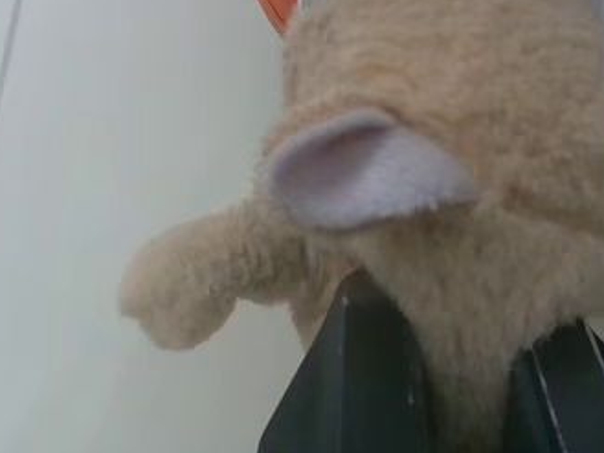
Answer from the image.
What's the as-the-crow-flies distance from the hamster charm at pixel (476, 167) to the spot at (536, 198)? approx. 7 mm
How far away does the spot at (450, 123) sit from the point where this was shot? approx. 72 mm
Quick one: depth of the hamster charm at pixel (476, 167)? approx. 70 mm
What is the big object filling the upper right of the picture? It is a fuzzy tan plush toy animal with a pale lilac-pink ear.
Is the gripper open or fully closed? It is at least partly open, as its dark fingers are apart with part of a tan plush toy between them.
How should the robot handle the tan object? Hold it with a light but steady grip around its body, since it is soft and squashes easily, and avoid pulling on the ear.
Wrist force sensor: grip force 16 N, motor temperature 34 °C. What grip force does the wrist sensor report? The reported grip force is 16 N.
